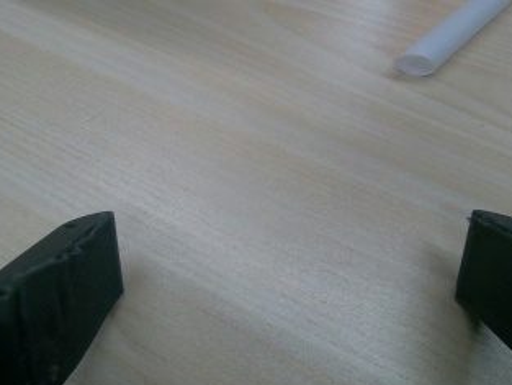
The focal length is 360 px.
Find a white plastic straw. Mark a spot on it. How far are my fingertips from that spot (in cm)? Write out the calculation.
Where the fingertips would meet: at (282, 224), depth ~ 11.2 cm
White plastic straw: at (432, 51), depth ~ 13.2 cm
Ahead = object depth - fingertip depth = 13.2 - 11.2 = 2.0 cm
Right of the fingertips ~ 5.8 cm
Down from the fingertips ~ -6.3 cm
Total distance = sqrt(ahead**2 + right**2 + down**2) = sqrt(2.0**2 + 5.8**2 + (-6.3)**2) = 8.8 cm
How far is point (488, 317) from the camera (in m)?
0.078
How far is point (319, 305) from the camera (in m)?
0.097
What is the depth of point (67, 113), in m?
0.126
